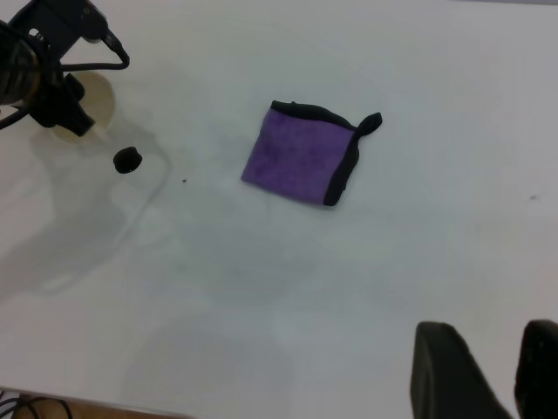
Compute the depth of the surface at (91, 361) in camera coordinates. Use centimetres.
49.0
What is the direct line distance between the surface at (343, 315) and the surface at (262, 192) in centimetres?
16.2
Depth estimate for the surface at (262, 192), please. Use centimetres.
57.6
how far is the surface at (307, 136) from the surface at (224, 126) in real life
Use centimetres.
10.0
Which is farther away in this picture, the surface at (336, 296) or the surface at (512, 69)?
surface at (512, 69)
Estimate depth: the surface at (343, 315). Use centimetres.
49.8
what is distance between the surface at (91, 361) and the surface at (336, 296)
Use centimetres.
23.6
